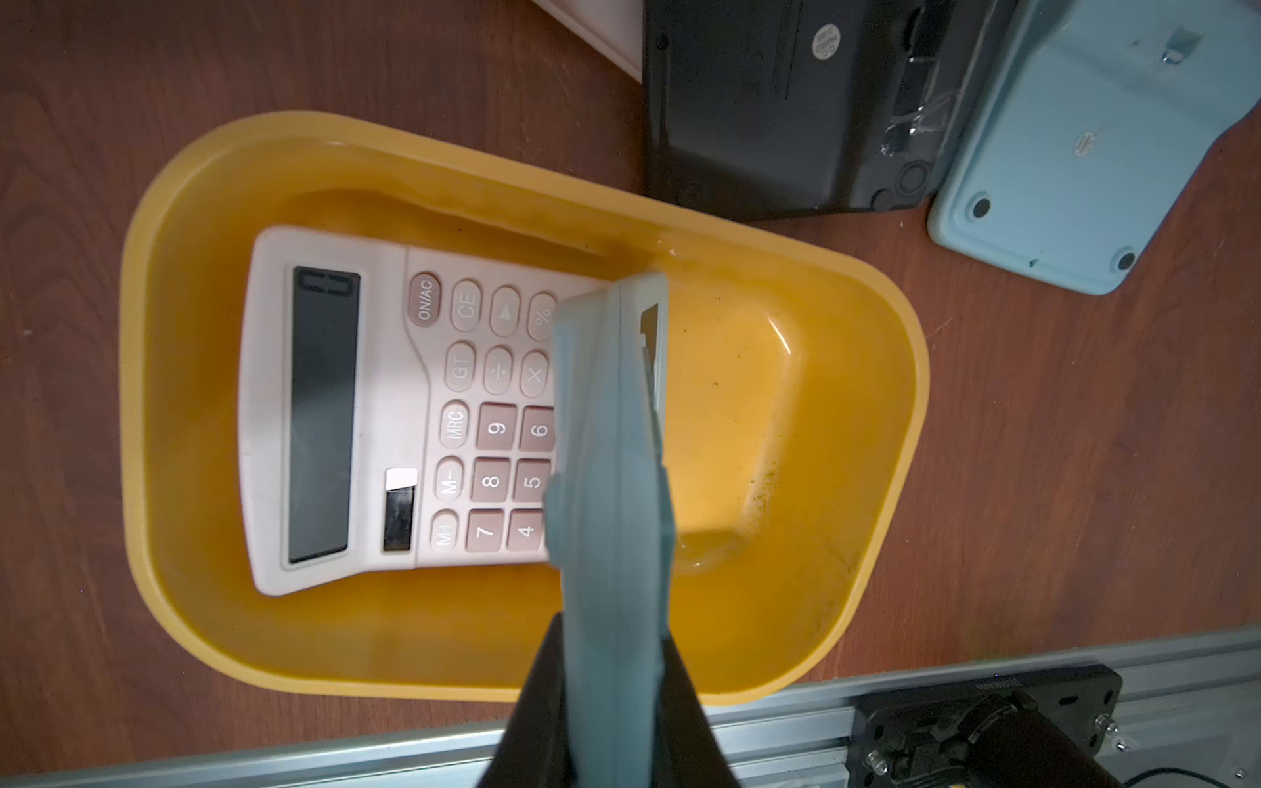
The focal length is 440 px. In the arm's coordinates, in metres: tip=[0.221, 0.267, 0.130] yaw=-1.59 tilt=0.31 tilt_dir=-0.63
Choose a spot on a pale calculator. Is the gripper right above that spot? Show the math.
Pale calculator: pixel (396, 417)
Going straight down, the gripper lands at: (565, 442)
Offset right in the picture ~ -0.065 m
Offset up in the picture ~ 0.024 m
Picture right, in the arm's axes = (cos(yaw), sin(yaw)) = (cos(-1.59), sin(-1.59)) = (-0.019, -1.000)
Picture up, in the arm's axes = (-sin(yaw), cos(yaw)) = (1.000, -0.019)
Move = offset right * picture right + offset up * picture up = -0.065 * (-0.019, -1.000) + 0.024 * (1.000, -0.019) = (0.025, 0.065) m
Target = tip + move = (0.221, 0.267) + (0.025, 0.065) = (0.246, 0.332) m
Length of the move = sqrt(0.025**2 + 0.065**2) = 0.070 m
Lined up (within 0.02 m)? 0.070 >= 0.02, so no
